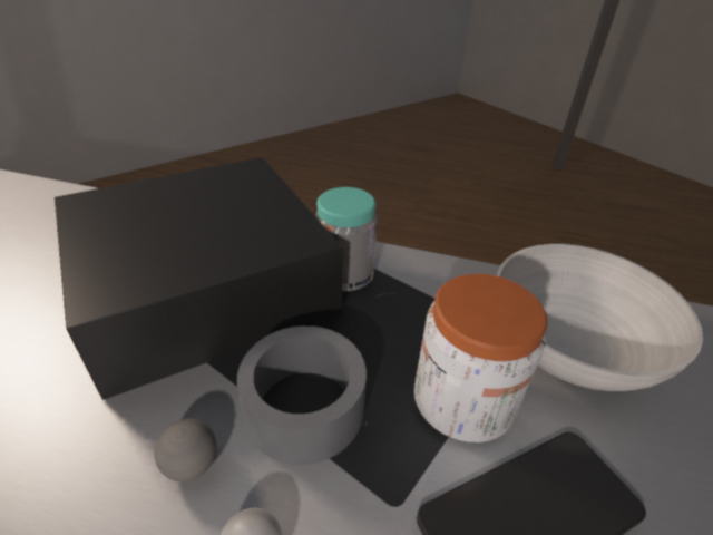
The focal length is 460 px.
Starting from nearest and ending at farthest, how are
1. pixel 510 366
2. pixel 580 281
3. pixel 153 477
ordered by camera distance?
pixel 510 366, pixel 153 477, pixel 580 281

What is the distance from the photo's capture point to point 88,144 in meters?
2.438

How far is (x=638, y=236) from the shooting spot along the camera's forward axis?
226.7 cm

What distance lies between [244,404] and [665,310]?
1.295 ft

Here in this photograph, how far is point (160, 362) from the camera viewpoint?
396mm

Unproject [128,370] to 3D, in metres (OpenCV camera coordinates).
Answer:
(-0.191, 0.086, 0.384)

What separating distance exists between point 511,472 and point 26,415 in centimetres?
39.0

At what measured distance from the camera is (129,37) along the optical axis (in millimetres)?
2303

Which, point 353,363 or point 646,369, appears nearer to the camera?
point 353,363

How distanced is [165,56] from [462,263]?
2.478 m

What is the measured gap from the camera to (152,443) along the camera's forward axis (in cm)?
36.1

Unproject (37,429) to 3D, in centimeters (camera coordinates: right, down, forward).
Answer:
(-25.5, 13.0, 36.6)

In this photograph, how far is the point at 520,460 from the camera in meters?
0.350

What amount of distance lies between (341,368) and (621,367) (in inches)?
10.35

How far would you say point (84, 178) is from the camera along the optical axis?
251.2cm

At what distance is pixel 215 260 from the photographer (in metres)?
0.404

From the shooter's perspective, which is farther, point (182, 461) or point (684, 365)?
point (684, 365)
